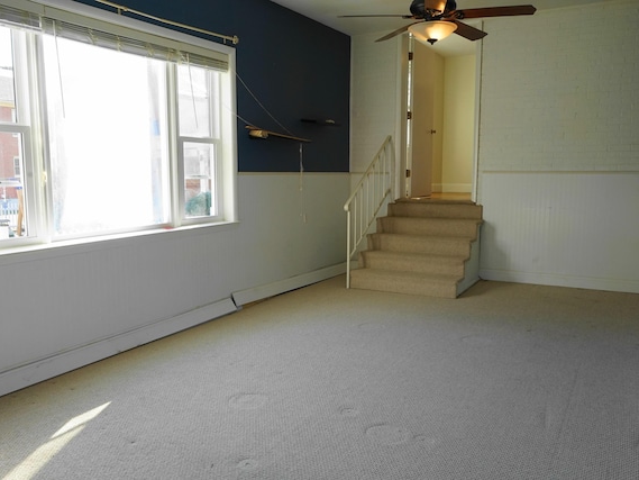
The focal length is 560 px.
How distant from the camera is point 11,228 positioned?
133 inches

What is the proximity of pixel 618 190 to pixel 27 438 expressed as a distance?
554 cm

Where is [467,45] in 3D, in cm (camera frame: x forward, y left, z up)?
(801, -213, 280)

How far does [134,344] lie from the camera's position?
3.99m

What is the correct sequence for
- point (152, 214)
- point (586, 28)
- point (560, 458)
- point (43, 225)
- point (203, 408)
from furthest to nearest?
point (586, 28), point (152, 214), point (43, 225), point (203, 408), point (560, 458)

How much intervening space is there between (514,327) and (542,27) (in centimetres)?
330

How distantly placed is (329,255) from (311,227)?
53 cm

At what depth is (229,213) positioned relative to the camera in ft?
16.6

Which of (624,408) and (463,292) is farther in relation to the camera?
(463,292)

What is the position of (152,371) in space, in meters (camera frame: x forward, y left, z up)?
(3.50, 1.06, -0.83)

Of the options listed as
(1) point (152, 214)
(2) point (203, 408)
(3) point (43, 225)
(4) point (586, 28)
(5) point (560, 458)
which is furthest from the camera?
(4) point (586, 28)

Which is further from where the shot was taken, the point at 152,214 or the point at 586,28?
the point at 586,28

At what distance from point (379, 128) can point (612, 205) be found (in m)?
2.72

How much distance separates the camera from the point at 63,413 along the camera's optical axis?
290 cm

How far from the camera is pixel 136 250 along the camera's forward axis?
407 cm

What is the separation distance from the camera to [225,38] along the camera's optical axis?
4762 millimetres

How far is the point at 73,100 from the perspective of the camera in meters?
3.70

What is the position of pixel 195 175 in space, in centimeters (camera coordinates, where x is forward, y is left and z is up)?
(476, 106, 55)

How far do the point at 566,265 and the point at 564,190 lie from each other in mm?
802

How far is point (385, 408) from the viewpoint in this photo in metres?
2.95

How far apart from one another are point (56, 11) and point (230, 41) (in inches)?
66.8

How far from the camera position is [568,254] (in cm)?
592

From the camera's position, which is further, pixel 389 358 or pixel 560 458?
pixel 389 358
